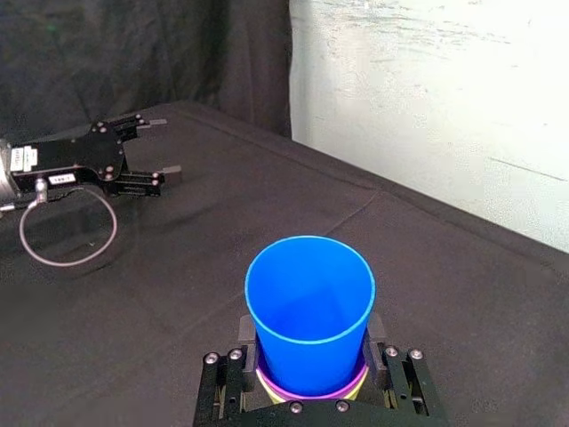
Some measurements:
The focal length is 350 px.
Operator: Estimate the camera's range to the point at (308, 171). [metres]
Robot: 0.528 meters
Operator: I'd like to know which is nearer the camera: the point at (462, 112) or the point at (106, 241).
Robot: the point at (106, 241)
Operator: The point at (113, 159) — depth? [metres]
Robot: 0.345 meters
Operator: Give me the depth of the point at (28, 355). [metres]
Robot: 0.291 meters
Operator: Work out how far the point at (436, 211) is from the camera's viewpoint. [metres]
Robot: 0.429 meters
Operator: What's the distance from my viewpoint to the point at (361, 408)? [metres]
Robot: 0.119 meters
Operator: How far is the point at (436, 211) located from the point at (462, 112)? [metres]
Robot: 0.313 meters
